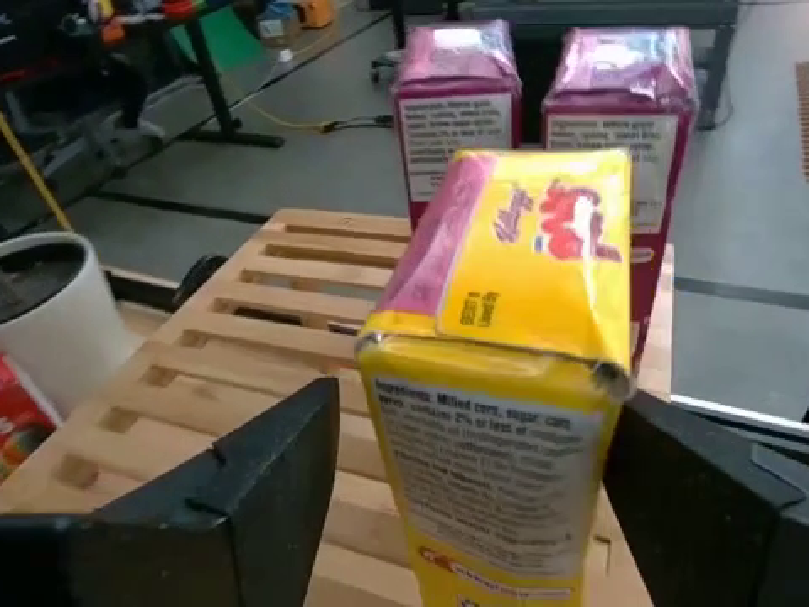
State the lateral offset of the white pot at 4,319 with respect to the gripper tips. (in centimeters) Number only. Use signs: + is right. -31.4
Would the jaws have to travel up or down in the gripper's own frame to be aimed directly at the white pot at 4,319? down
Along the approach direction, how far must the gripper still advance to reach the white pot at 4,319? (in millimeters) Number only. 270
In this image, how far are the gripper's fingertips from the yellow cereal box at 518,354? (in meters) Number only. 0.030
